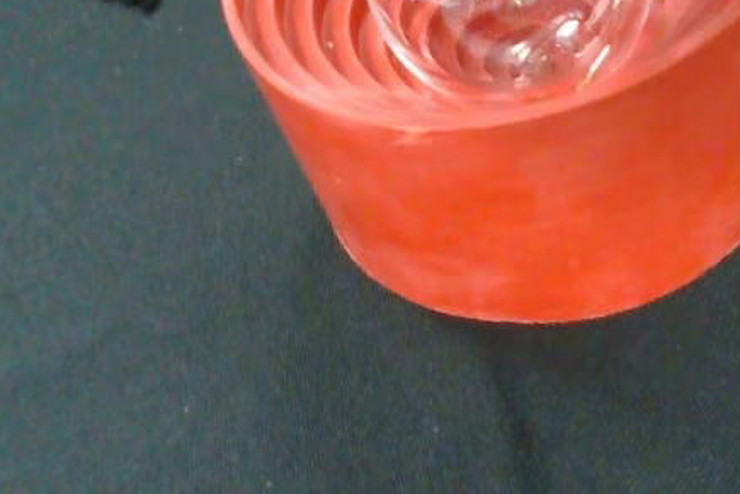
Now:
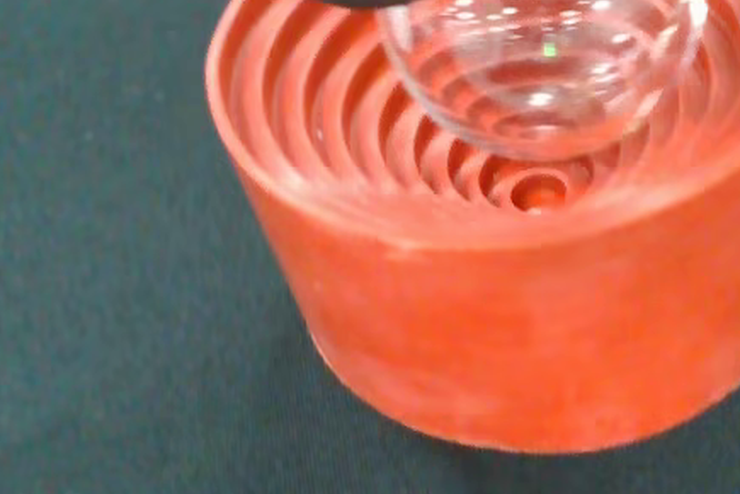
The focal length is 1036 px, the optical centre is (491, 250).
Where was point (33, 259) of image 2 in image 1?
[76, 186]
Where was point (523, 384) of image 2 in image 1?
[531, 256]
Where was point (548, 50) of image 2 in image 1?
moved
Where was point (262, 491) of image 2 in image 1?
[303, 373]
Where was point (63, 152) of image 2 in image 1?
[94, 86]
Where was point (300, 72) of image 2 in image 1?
out of view
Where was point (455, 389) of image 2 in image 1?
[469, 266]
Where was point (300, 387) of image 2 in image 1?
[330, 281]
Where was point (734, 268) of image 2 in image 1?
[717, 134]
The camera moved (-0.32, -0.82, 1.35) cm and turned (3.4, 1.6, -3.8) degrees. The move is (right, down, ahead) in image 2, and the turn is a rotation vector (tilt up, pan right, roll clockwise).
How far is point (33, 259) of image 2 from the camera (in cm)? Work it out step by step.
In image 1: (76, 186)
Lens distortion: small
Without the rotation = (76, 186) rotated by (-3.4, -1.6, 3.8) degrees = (46, 219)
Shift in y = 219 - 259 = -40 px
Pixels from centre = 219 - 250 = -31 px
Depth = (focal length × move down - pixels from centre × move ahead) / shift = (1036 × (-0.82) - (-31) × 1.35) / (-40) = (-849.52 - (-41.85)) / (-40) = -807.67 / (-40) = 20.2 cm
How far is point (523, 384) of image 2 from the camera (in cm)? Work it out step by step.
In image 1: (531, 256)
Lens distortion: small
Without the rotation = (531, 256) rotated by (-3.4, -1.6, 3.8) degrees = (500, 319)
Shift in y = 319 - 384 = -65 px
Pixels from centre = 319 - 250 = 69 px
Depth = (focal length × move down - pixels from centre × move ahead) / shift = (1036 × (-0.82) - 69 × 1.35) / (-65) = (-849.52 - 93.15) / (-65) = -942.67 / (-65) = 14.5 cm
